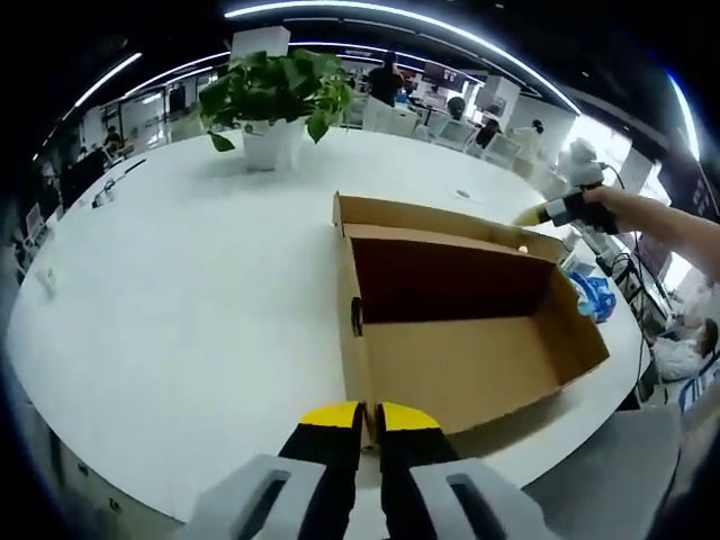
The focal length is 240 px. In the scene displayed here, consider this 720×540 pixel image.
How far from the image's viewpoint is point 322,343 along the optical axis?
8.77 inches

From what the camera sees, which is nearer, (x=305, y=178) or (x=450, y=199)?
(x=305, y=178)

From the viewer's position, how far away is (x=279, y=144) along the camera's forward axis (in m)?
0.404

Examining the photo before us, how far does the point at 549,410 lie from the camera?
208mm

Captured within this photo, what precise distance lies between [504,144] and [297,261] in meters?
3.086

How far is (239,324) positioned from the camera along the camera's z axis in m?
0.215

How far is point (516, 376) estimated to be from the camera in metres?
0.230

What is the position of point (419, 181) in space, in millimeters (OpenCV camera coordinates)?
(120, -281, 540)

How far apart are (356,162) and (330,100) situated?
195 millimetres

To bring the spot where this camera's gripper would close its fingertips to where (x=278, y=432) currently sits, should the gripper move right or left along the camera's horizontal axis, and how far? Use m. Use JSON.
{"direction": "left", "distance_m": 0.074}

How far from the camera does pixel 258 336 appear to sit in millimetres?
212

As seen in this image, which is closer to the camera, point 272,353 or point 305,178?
point 272,353

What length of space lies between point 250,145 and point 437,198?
437 millimetres

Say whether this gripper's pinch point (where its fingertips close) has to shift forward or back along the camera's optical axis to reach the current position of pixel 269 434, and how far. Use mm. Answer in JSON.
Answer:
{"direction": "forward", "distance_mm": 33}

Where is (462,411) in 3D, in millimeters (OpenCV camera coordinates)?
(87, 112, 194)

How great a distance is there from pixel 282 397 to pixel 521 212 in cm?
77.5

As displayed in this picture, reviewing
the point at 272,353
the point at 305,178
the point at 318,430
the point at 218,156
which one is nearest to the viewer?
the point at 318,430

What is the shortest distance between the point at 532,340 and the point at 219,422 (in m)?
0.377

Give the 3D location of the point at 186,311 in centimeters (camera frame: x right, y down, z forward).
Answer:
(-20.9, 1.9, 20.7)

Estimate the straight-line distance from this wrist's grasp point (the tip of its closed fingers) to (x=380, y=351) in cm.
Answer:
10.1

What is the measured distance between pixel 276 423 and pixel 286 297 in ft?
0.439

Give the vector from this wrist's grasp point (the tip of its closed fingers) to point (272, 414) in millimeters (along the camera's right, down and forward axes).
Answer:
(-80, 51, 45)

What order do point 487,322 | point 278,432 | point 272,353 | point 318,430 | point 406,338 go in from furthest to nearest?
point 487,322
point 406,338
point 272,353
point 278,432
point 318,430

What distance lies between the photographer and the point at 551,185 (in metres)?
3.096

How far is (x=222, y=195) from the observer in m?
0.363

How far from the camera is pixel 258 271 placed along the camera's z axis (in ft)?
0.862

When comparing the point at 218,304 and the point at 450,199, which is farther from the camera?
the point at 450,199
